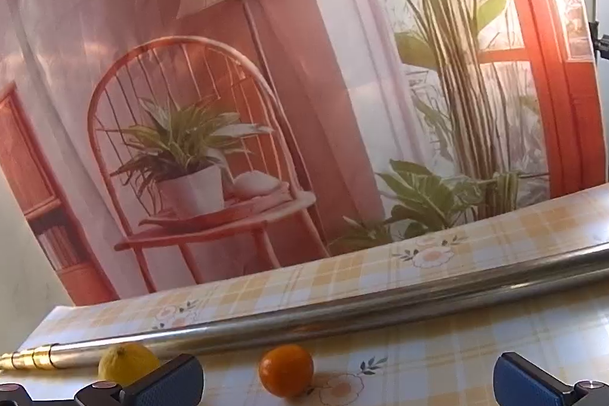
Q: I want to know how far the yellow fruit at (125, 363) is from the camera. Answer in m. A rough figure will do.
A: 0.30
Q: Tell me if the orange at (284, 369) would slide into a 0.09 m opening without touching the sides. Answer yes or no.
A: Yes
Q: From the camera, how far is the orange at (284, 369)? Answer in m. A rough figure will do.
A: 0.29
